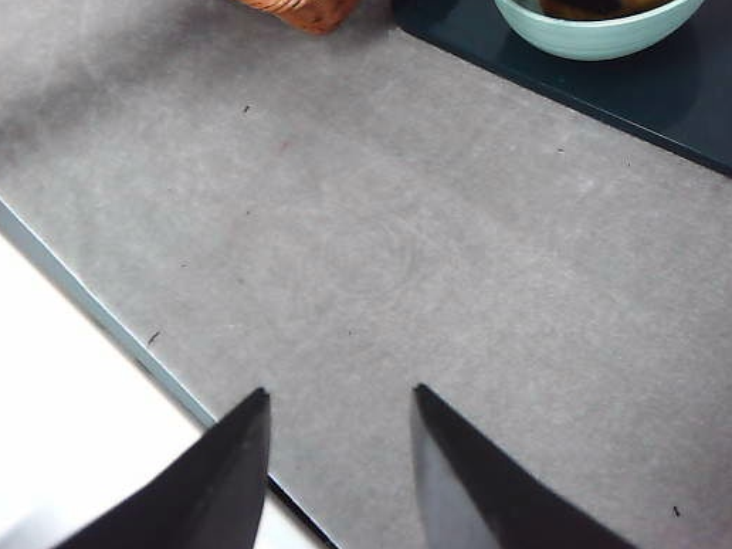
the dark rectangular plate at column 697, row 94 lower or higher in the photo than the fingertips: higher
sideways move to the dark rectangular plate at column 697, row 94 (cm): right: 18.2
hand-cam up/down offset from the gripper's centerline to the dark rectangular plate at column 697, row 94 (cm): up: 3.0
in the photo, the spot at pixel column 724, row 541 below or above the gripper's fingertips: below
